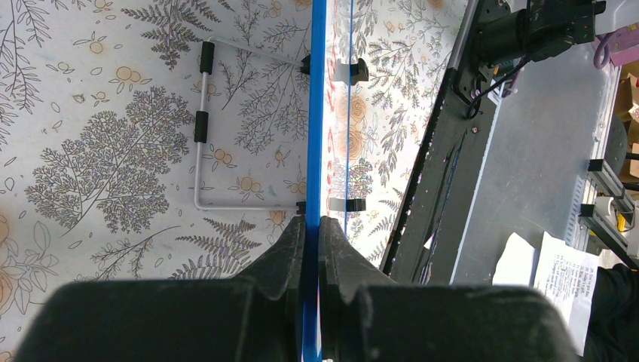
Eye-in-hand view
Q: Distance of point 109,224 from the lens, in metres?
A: Approximately 0.248 metres.
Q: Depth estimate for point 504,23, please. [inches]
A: Approximately 17.7 inches.
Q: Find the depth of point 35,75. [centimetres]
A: Approximately 22.3 centimetres.
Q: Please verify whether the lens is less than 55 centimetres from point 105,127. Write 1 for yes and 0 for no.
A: 1
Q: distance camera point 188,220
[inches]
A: Approximately 11.0 inches.
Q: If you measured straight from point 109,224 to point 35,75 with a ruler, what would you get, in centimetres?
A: Approximately 11.5 centimetres.
